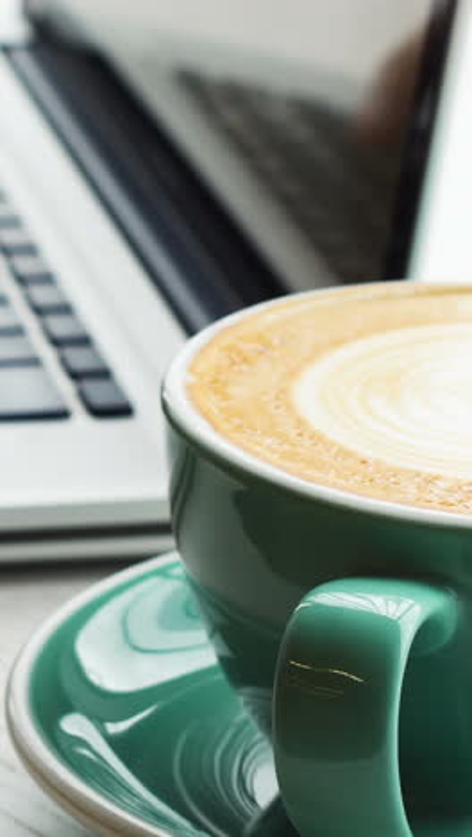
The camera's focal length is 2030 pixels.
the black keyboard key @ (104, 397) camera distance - 59 cm
